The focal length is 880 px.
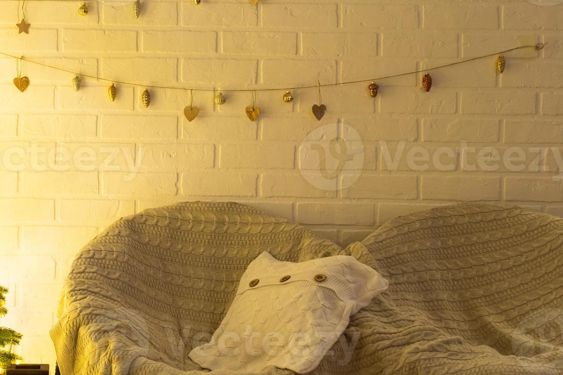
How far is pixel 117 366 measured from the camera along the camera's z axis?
2102 mm

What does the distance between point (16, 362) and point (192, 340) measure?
0.52m

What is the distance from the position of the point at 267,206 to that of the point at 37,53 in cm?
90

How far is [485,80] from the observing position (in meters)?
2.98

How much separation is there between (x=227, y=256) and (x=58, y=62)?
840mm

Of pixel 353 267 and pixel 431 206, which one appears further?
pixel 431 206

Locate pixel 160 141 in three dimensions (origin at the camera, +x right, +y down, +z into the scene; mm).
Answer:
(-396, -151, 2859)

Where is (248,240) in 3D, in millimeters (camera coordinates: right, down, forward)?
(-105, 166, 2756)

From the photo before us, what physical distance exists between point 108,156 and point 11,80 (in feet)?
1.32

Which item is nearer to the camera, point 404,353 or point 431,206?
point 404,353

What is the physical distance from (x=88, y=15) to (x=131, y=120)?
37cm

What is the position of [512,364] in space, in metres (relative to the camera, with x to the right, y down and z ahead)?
(0.56, 0.43, 2.25)

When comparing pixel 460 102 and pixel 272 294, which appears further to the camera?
pixel 460 102

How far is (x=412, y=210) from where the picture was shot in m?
2.96

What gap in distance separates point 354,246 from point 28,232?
1.05 m

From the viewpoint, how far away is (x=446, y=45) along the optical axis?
295cm

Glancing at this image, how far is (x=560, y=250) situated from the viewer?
2.75 metres

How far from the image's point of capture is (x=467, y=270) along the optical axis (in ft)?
9.02

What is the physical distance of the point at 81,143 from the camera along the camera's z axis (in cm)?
283

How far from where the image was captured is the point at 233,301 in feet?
8.47

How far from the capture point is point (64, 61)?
111 inches
